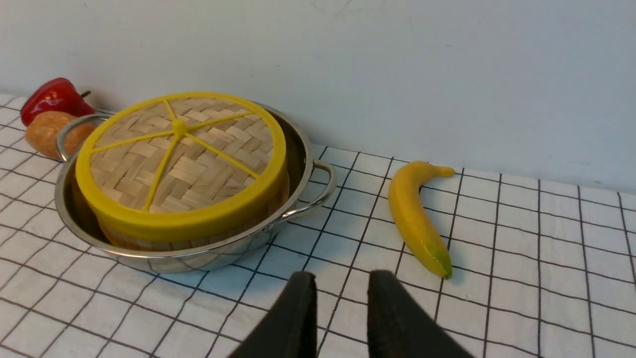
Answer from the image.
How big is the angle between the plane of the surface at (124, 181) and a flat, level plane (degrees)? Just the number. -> 17
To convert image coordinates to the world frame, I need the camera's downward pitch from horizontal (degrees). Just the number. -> 42
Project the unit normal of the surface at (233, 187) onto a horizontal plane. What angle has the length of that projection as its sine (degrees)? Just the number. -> 18
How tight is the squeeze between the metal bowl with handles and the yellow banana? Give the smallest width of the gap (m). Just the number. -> 0.068
